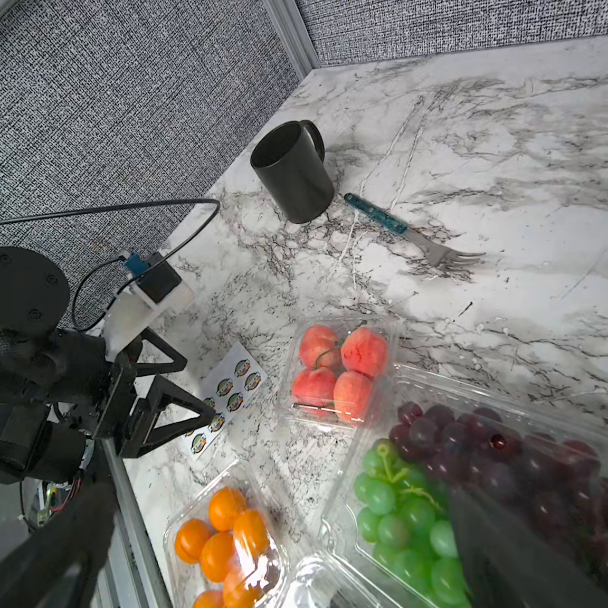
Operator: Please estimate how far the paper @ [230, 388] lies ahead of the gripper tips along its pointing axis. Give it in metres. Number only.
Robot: 0.28
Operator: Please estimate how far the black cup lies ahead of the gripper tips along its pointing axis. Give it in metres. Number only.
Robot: 0.40
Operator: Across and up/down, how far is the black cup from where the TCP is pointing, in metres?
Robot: 0.00 to the right and 0.05 up
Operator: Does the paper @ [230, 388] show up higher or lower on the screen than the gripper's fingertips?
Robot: higher
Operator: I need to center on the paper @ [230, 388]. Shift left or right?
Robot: left
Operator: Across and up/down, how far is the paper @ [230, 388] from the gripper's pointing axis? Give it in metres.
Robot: 0.07 to the left and 0.18 down
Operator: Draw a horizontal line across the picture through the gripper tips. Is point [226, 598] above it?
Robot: no
